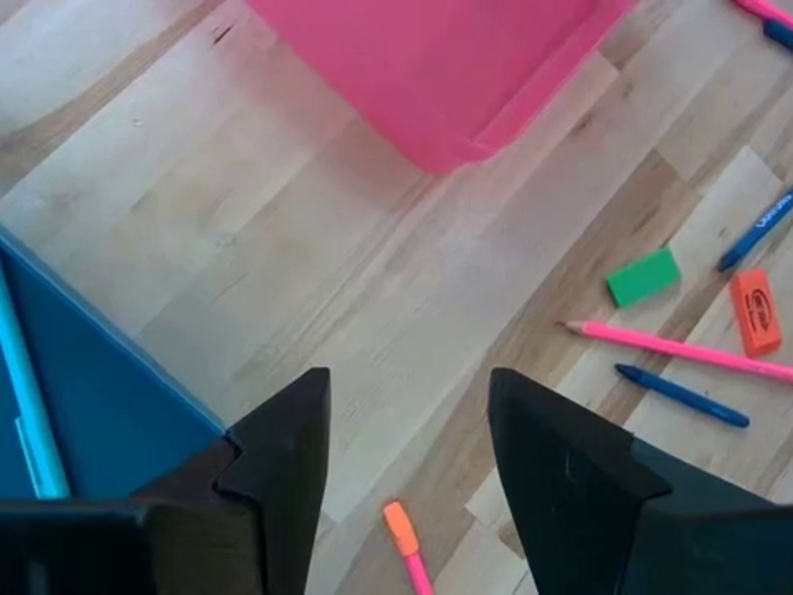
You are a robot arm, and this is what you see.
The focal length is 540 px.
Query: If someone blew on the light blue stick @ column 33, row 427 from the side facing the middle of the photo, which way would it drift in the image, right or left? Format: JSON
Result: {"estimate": "left"}
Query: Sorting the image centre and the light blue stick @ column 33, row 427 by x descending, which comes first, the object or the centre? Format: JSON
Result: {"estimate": "the centre"}
